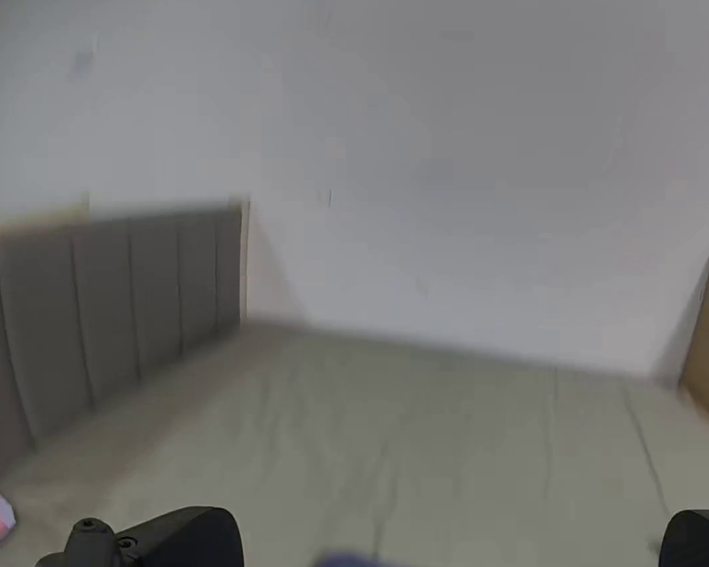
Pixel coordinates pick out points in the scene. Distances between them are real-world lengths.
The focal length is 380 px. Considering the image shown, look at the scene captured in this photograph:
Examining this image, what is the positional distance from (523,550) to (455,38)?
4.044ft

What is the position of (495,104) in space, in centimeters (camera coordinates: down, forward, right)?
(-52.8, 96.4, 37.2)

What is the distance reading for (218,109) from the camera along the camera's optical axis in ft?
3.945

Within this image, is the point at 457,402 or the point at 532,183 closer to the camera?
the point at 457,402

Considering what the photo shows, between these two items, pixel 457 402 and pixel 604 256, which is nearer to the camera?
pixel 457 402

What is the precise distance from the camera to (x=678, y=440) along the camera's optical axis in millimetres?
577

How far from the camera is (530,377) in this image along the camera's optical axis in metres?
0.918

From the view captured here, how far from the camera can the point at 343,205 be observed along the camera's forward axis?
1.148 m

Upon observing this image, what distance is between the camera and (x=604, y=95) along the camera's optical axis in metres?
0.860

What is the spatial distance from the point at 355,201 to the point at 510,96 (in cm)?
54.9

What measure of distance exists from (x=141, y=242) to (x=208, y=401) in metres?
0.371

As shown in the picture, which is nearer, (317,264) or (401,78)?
(401,78)

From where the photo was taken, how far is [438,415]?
0.720 metres

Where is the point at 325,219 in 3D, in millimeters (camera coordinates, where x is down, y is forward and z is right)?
(-195, 1172, -94)

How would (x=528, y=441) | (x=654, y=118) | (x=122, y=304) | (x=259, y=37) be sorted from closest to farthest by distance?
(x=528, y=441) → (x=122, y=304) → (x=654, y=118) → (x=259, y=37)

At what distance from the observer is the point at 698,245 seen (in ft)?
2.758

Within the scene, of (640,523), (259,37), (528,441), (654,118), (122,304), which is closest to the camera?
(640,523)

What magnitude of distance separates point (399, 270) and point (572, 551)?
88.8 centimetres

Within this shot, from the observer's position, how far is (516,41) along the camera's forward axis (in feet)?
2.976

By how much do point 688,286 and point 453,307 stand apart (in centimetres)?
78.7

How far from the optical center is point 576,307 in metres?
1.000

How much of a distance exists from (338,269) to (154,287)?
0.554m

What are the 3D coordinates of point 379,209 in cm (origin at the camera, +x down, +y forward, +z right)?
(-21.9, 111.9, 7.0)
